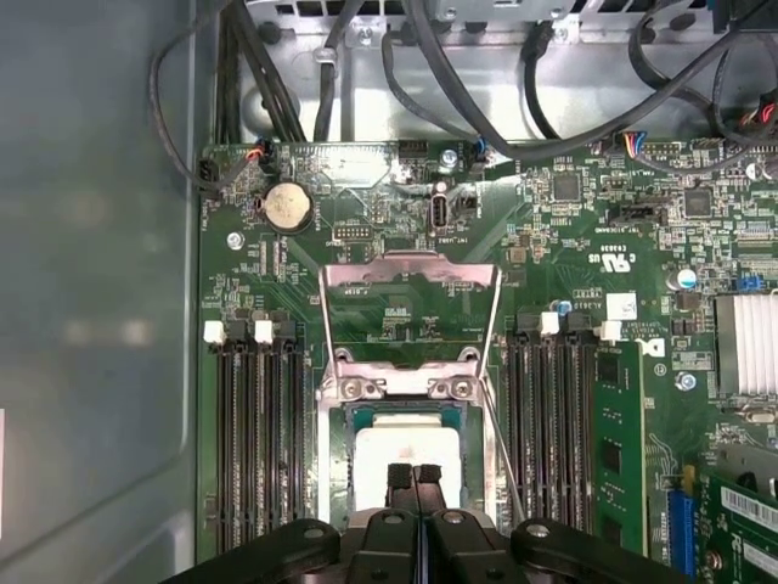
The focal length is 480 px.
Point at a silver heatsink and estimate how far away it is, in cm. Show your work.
Pixel: (747, 319)
Opposite edges: (746, 296), (746, 394)
Size in the image = 394 - 296 = 98 px
Physical size: about 4.1 cm
Distance from the camera = focal length * physical size / size in the image = 480 * 4.1 / 98 = 20.1 cm
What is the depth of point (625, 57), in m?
0.231
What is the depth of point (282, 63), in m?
0.235
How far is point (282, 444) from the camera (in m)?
0.206
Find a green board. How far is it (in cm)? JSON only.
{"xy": [533, 219], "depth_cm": 21.2}
